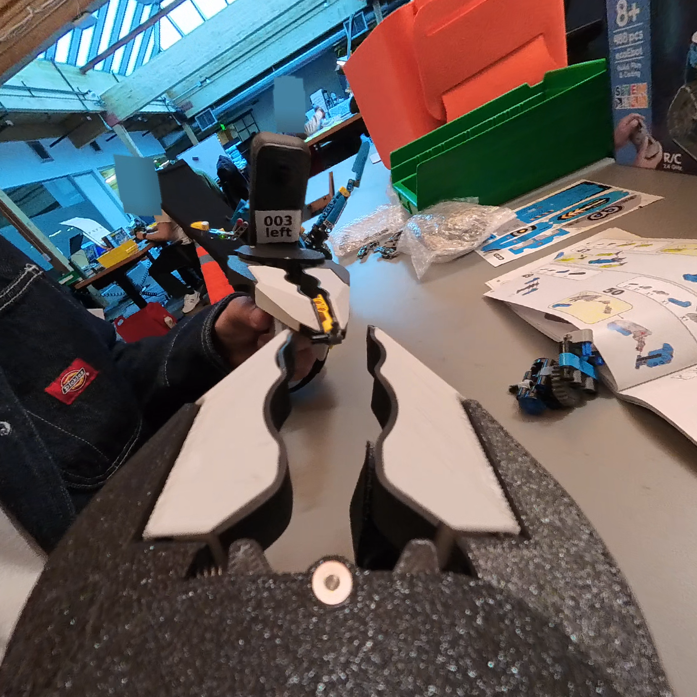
**From this vantage point, how far off is point (331, 106)?**
4454 millimetres

**Give me the range from the camera to point (433, 456).**
77 millimetres

**Is point (635, 505) nearer to the camera than point (542, 319), or the other way round?**
point (635, 505)

**Give me the depth of point (326, 428).**
293 millimetres

**Which is the more faraway one, point (341, 158) or point (221, 220)?**
point (341, 158)

**Roughly how far is point (341, 158) from point (635, 505) in the actual scene?**
3336 millimetres

